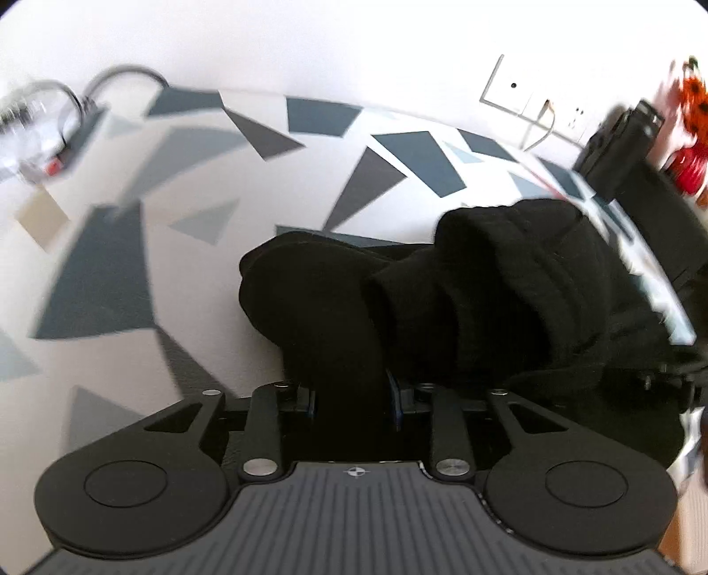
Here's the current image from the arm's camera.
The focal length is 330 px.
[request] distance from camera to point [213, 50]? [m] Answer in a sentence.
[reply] In this image, the depth of point [213, 50] is roughly 0.313 m.
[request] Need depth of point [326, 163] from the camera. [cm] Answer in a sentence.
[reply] Seen from the camera, point [326, 163] lies at a depth of 30.6 cm.
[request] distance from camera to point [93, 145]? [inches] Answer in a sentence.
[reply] In camera coordinates, point [93, 145] has a depth of 10.1 in.
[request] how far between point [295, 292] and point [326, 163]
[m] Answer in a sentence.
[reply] The vector from point [295, 292] to point [326, 163] has a length of 0.208 m.
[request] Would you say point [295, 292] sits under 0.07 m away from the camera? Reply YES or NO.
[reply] NO
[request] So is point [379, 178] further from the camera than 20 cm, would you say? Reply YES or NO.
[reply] YES
